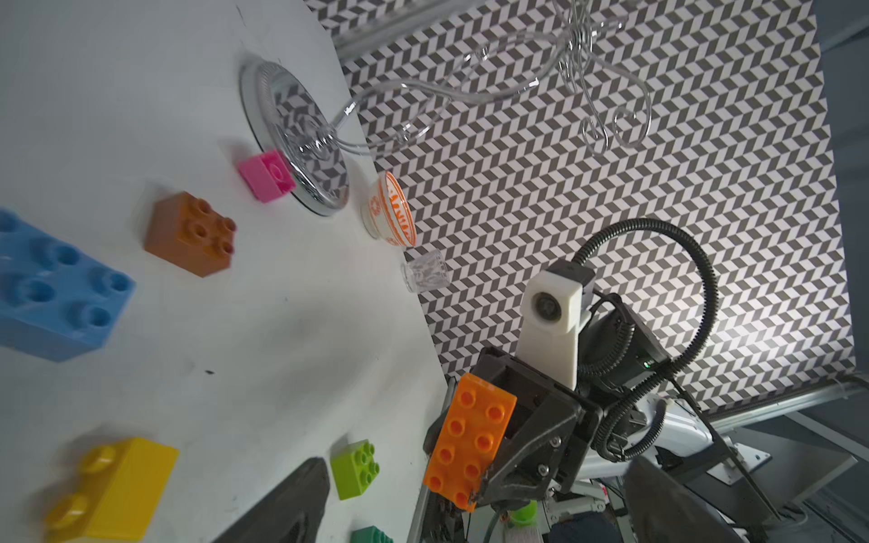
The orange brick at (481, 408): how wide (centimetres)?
The orange brick at (481, 408) measures 2.9 centimetres across.
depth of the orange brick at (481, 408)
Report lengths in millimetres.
In this image, the depth of the orange brick at (481, 408) is roughly 156 millimetres.
